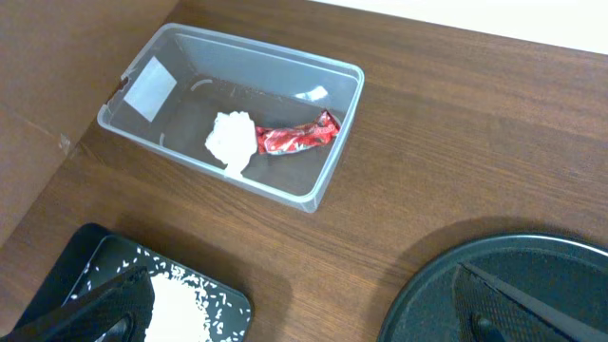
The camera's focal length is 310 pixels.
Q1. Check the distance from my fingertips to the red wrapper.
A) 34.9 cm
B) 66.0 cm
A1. A

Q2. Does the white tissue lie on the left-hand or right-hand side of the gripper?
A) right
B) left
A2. B

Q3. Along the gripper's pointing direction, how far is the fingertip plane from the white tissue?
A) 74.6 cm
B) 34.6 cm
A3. B

